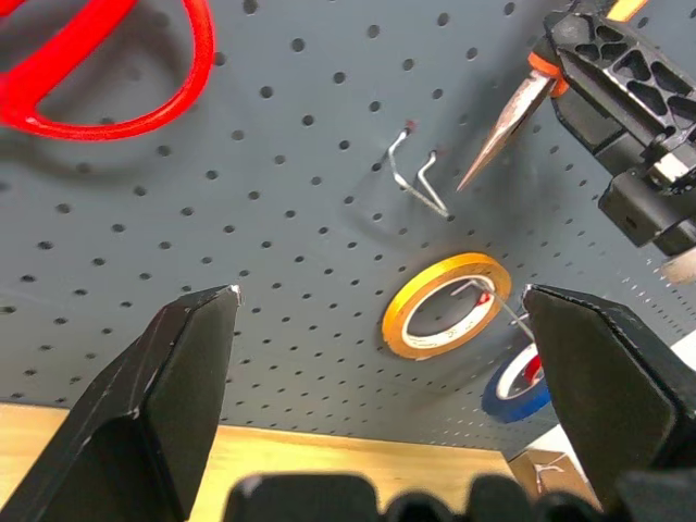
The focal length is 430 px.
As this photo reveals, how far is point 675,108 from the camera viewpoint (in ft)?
0.47

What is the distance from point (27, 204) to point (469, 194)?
0.23 m

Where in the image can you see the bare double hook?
[418,174]

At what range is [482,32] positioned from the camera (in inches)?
7.96

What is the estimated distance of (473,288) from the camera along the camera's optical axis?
32.9 centimetres

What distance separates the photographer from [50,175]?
18.5cm

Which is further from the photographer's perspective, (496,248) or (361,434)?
(361,434)

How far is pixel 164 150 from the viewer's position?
19.3 cm

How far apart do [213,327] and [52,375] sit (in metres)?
0.24

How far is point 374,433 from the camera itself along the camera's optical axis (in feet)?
1.44

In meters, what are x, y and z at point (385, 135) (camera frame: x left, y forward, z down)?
(-0.019, 0.221, -0.066)

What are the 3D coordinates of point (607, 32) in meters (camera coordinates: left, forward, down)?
(-0.095, 0.156, -0.085)

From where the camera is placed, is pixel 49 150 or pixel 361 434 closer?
pixel 49 150

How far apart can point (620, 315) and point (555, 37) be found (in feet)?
0.44

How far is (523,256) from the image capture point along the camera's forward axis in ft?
1.06

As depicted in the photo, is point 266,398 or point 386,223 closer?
point 386,223

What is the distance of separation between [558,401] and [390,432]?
388 mm

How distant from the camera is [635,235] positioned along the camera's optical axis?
0.16m
